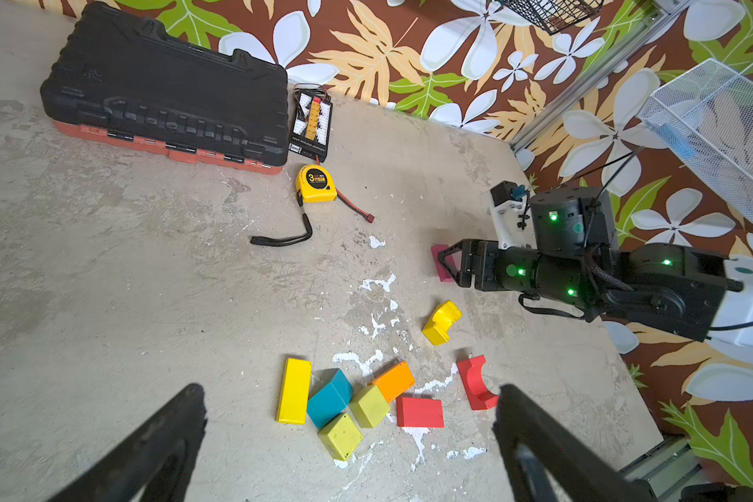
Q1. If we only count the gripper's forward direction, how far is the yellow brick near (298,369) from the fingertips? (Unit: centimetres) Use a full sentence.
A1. Ignoring sideways offset, the yellow brick near (298,369) is ahead of the fingertips along the tool axis by 16.9 cm.

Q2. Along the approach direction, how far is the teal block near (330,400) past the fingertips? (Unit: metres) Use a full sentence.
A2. The approach-axis offset between the TCP and the teal block near (330,400) is 0.149 m.

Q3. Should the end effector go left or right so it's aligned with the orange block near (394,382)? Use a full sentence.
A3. Relative to the gripper, the orange block near (394,382) is on the right.

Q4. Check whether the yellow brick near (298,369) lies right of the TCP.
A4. no

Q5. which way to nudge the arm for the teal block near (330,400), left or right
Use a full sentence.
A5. Relative to the end effector, the teal block near (330,400) falls on the left.

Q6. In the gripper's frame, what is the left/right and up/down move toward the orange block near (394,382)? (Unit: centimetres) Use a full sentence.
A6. In the end effector's frame, pointing the fingers straight at the orange block near (394,382) calls for a shift of 5.8 cm right and 22.9 cm down.

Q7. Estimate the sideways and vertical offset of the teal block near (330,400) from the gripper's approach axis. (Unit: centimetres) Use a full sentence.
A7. To center the teal block near (330,400) on the tool axis, the gripper moves 1.9 cm left and 20.4 cm down.

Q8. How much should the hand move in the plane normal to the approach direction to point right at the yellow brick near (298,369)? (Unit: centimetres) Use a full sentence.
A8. Aligning the claw with the yellow brick near (298,369) in the gripper frame takes 5.5 cm left and 18.3 cm down.

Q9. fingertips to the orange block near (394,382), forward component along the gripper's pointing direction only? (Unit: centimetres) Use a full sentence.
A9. The approach depth from the fingertips to the orange block near (394,382) is about 18.9 cm.

